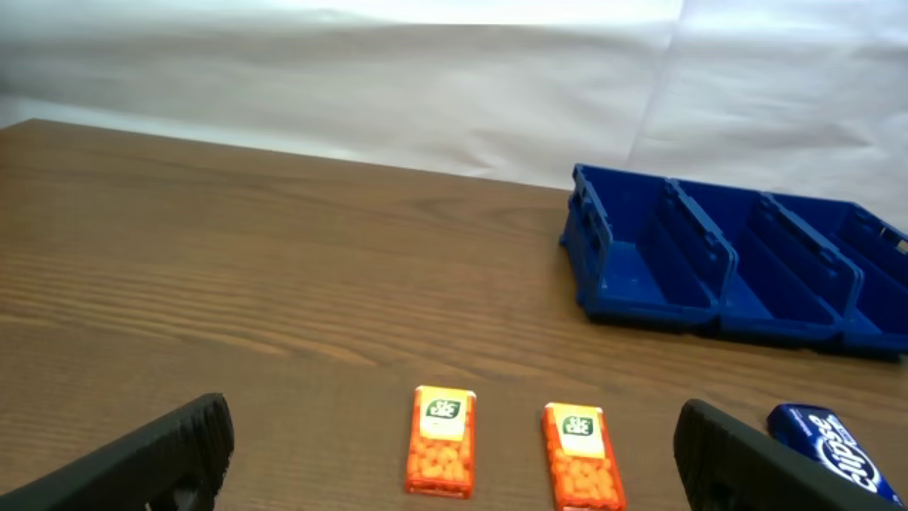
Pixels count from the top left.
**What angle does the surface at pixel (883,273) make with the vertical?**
About 3 deg

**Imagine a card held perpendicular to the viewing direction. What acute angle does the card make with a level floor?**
About 57 deg

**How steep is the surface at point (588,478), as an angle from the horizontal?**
About 2 deg

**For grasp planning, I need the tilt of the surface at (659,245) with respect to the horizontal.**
About 86 deg

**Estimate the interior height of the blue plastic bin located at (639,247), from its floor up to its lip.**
About 8 cm

